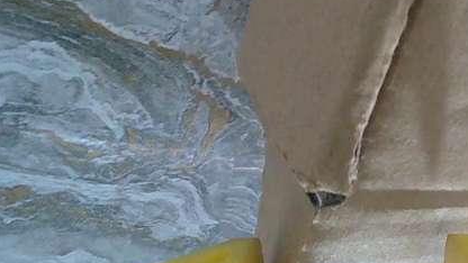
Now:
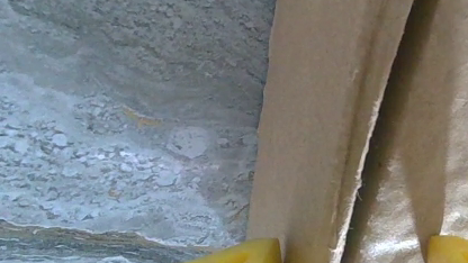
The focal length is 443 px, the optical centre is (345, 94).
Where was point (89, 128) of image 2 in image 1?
out of view
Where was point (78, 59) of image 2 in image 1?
out of view
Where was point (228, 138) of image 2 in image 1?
out of view
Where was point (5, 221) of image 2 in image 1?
out of view
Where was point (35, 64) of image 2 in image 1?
out of view
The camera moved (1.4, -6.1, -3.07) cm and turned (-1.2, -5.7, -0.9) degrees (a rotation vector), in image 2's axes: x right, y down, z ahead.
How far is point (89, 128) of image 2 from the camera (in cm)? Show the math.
Match in image 1: out of view, so can't triangulate
Depth ~ 10.5 cm
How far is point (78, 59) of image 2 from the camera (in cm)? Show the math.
Match in image 1: out of view, so can't triangulate
Depth ~ 9.6 cm
